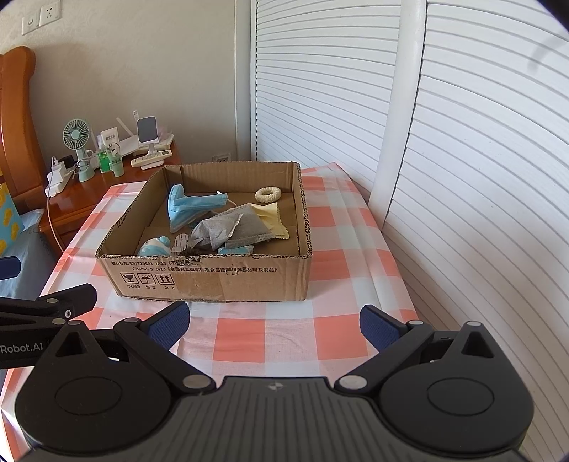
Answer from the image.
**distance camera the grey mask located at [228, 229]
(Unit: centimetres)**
34.2 centimetres

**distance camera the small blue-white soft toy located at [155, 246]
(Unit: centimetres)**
30.0 centimetres

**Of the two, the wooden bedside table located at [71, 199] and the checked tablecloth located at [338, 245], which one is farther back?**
the wooden bedside table

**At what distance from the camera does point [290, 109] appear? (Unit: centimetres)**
73.1 centimetres

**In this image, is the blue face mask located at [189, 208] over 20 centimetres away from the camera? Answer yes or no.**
yes

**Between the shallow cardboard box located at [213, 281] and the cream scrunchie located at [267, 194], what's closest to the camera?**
the shallow cardboard box

